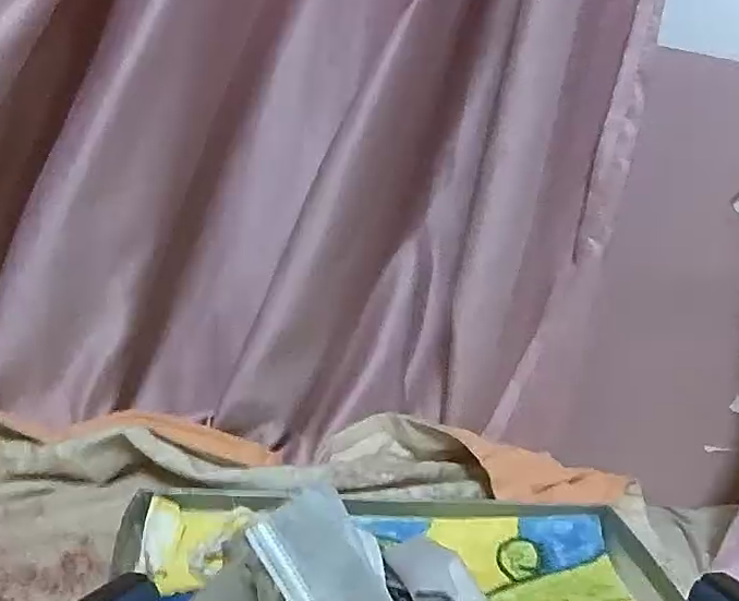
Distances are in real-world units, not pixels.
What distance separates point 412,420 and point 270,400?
11.9 centimetres

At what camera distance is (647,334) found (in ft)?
2.425

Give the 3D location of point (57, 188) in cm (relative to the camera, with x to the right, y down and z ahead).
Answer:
(-22.2, -8.3, 54.8)

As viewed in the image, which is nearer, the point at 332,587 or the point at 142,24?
the point at 332,587

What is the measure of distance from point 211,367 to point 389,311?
0.525 feet

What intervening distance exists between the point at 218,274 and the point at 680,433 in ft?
1.518

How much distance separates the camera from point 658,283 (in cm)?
73.1

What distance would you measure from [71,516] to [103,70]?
31.7cm

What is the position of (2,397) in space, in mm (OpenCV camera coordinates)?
(-283, 69, 581)

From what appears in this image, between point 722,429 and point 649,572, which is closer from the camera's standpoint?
point 649,572

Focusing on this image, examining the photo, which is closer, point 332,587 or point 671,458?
point 332,587

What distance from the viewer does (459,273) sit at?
2.251 feet

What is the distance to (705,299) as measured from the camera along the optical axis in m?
0.729

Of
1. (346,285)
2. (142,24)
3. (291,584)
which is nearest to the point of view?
(291,584)

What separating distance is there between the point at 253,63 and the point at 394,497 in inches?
14.18

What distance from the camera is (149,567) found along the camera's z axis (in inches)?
19.93

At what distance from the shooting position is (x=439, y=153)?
691 mm

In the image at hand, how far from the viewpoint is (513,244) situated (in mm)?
656

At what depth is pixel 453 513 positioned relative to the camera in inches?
23.42

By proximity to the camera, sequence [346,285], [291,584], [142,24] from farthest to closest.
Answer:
[346,285], [142,24], [291,584]

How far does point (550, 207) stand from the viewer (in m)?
0.656

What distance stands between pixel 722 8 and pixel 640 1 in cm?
12.2

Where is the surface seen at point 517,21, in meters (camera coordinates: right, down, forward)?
(0.114, -0.224, 0.618)
